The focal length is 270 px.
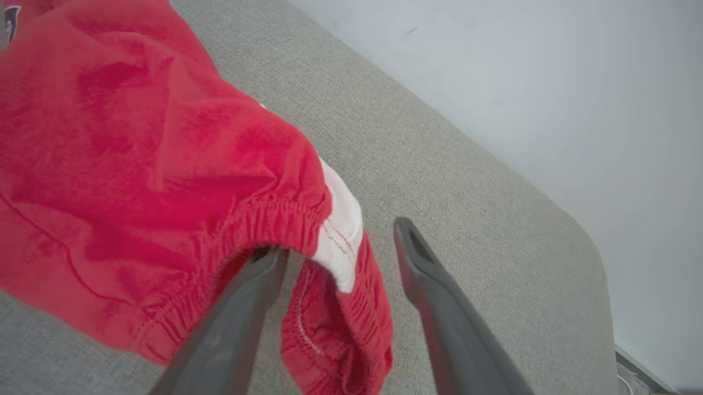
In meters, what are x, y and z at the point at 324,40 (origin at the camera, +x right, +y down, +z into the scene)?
(-0.029, -0.176, 0.300)

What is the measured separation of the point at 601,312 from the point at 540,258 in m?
0.118

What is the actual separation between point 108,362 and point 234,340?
4.58 inches

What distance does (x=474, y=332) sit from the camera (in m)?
0.063

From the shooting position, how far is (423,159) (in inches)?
10.46

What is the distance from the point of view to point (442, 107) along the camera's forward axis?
0.465 m

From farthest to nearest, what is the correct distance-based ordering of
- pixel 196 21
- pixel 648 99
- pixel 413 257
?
pixel 648 99 > pixel 196 21 > pixel 413 257

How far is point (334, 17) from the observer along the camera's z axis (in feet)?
1.426

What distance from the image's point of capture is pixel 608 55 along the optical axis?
0.321m

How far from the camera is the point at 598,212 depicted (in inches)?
18.53

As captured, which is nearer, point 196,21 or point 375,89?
point 196,21

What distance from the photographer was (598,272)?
13.37 inches

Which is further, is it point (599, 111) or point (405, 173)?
point (599, 111)

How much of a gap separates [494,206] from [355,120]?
6.77 inches

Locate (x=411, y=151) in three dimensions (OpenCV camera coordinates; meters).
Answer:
(0.060, -0.044, 0.264)

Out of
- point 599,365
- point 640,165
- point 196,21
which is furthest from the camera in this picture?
point 640,165

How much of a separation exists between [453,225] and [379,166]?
8.5 cm

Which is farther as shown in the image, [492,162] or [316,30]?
[492,162]

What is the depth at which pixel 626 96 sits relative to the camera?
34.1 cm

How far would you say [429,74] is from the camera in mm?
436

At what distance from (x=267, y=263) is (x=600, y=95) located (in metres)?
0.486

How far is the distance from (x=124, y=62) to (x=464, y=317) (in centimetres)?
19.2

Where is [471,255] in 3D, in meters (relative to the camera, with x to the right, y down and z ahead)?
(0.107, 0.053, 0.236)
